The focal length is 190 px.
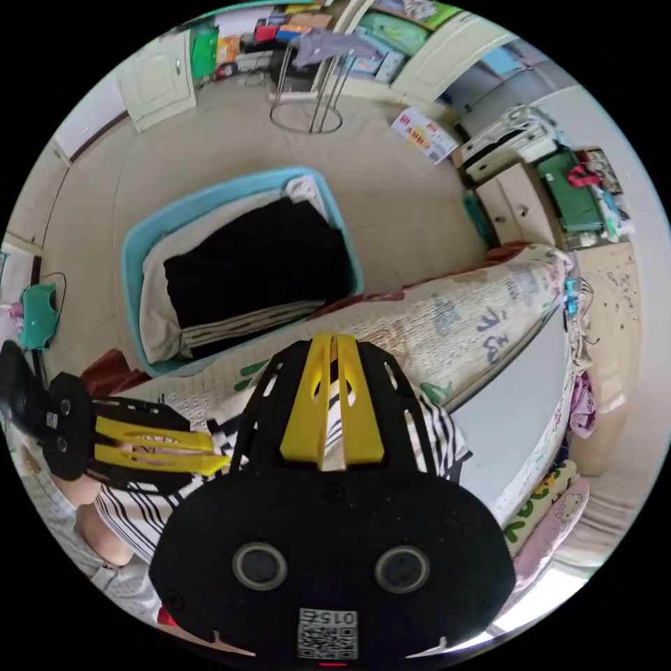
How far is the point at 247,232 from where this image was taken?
401 mm

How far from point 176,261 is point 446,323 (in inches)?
23.12

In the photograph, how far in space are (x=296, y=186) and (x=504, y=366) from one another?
70.1 cm

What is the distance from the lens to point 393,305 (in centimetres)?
30.5

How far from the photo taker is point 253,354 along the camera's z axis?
248mm

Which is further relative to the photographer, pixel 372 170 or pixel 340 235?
pixel 372 170

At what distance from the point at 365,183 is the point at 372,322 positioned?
0.977m

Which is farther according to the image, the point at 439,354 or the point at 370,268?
the point at 370,268

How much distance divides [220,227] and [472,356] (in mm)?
652

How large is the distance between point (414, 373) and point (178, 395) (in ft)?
1.116

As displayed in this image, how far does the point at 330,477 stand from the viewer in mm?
49

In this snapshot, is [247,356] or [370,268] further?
[370,268]

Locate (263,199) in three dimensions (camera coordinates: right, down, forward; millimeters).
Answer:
(-196, -384, 445)

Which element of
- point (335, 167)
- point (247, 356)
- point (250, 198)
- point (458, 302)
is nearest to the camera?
point (247, 356)

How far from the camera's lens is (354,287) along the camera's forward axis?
1.562 feet

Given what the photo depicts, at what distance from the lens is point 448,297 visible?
1.079 ft

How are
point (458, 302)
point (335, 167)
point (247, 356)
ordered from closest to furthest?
point (247, 356)
point (458, 302)
point (335, 167)

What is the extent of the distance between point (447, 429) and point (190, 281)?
59.3cm

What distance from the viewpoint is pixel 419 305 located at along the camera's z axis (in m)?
0.308

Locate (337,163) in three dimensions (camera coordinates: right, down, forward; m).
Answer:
(0.015, -0.934, 0.802)

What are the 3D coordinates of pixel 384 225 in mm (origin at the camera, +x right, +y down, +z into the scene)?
(250, -559, 862)

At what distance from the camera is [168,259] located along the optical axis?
341 millimetres

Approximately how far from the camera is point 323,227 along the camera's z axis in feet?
1.450
